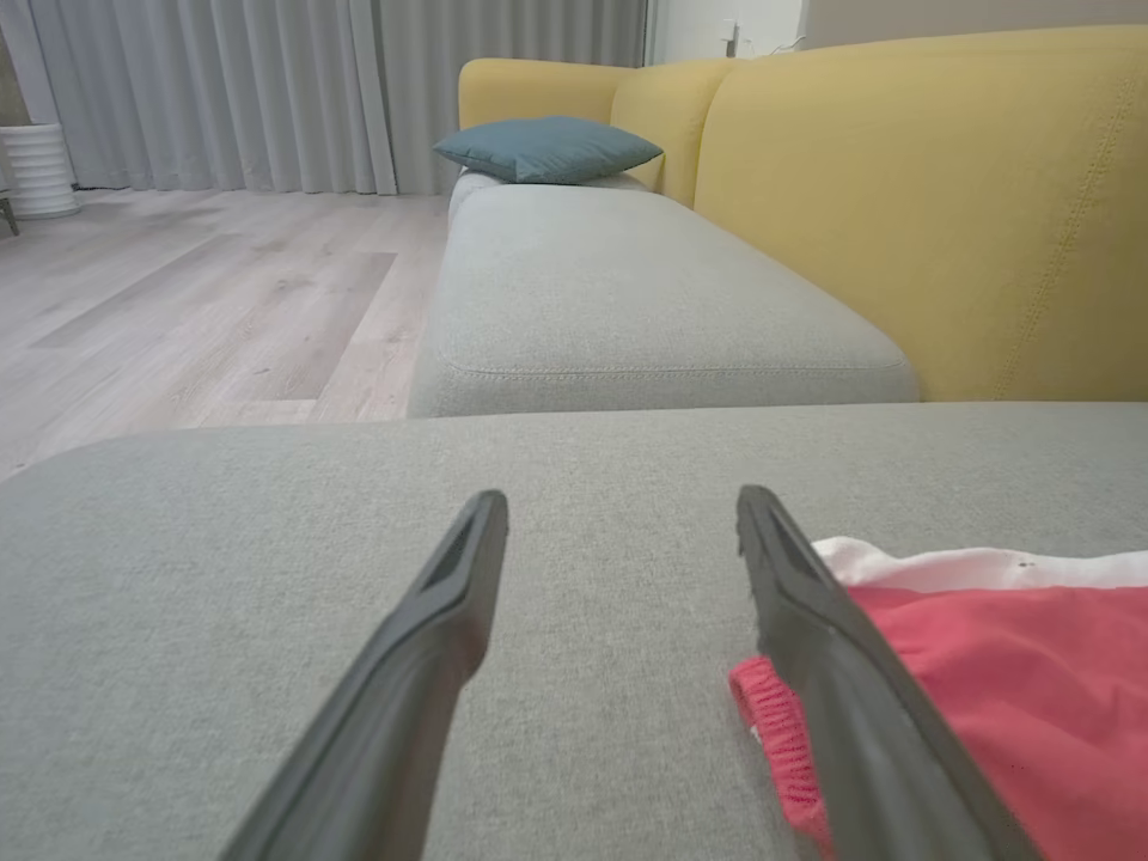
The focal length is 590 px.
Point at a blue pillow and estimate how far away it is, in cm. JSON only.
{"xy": [562, 151], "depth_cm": 150.2}
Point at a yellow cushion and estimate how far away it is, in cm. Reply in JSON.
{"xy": [1025, 187], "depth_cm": 56.1}
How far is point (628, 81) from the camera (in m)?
2.21
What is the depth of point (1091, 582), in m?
0.24
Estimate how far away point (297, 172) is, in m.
3.13
